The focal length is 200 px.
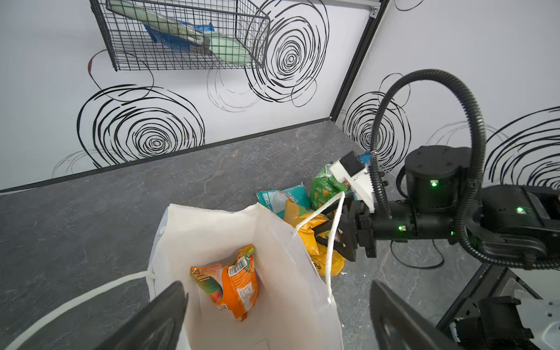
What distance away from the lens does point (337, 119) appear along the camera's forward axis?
96.7 centimetres

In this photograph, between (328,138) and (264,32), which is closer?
(264,32)

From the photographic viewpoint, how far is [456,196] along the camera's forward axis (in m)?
0.234

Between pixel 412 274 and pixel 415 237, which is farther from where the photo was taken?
pixel 412 274

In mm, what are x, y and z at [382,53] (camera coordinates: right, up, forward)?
(381, 427, 716)

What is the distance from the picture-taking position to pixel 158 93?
0.529m

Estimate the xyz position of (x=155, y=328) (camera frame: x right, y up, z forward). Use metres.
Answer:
(-0.045, -0.052, 0.071)

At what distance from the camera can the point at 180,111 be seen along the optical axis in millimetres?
589

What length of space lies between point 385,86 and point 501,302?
2.146ft

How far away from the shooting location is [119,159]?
22.81 inches

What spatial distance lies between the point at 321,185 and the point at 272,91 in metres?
0.400

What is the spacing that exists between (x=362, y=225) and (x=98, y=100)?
2.080 feet

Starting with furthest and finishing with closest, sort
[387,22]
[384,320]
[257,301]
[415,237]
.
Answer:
1. [387,22]
2. [257,301]
3. [415,237]
4. [384,320]

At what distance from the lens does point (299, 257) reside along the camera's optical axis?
0.236 m

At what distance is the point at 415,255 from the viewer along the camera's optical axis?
0.547 meters

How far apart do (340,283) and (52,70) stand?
0.757 m

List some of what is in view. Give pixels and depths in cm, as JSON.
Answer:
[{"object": "orange multicoloured snack packet", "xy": [232, 282], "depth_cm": 33.3}]

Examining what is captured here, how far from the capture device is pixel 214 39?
1.118ft
